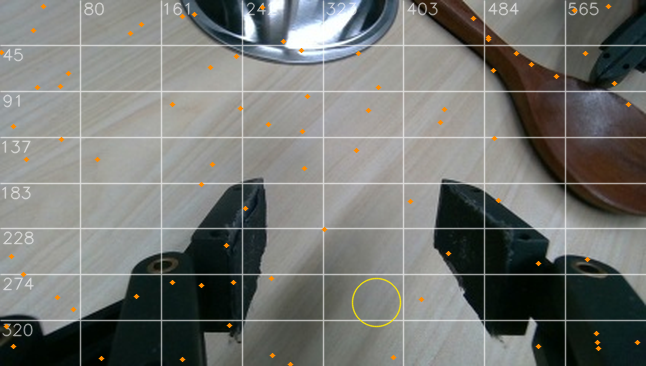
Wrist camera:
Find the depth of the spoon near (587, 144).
approximately 17.7 cm
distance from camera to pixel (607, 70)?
approximately 19.0 cm
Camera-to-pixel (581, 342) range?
approximately 5.2 cm
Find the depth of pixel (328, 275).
approximately 14.5 cm
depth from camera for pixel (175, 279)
approximately 6.1 cm
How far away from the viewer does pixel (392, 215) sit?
approximately 16.1 cm
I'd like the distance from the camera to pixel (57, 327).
approximately 12.5 cm
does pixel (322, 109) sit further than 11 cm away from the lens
yes
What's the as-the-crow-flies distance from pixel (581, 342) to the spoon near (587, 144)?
approximately 16.8 cm
